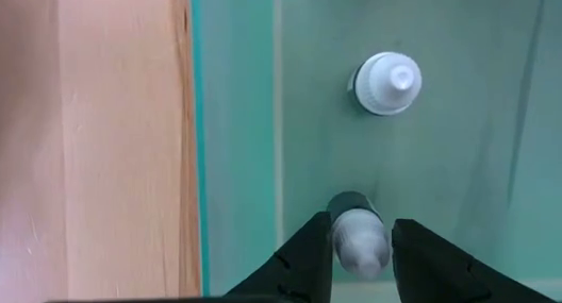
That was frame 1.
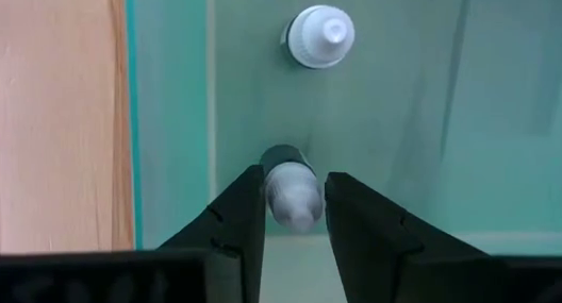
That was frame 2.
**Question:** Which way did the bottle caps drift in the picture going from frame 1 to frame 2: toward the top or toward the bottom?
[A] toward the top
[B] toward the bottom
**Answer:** A

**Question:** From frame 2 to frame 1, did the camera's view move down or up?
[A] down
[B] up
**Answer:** B

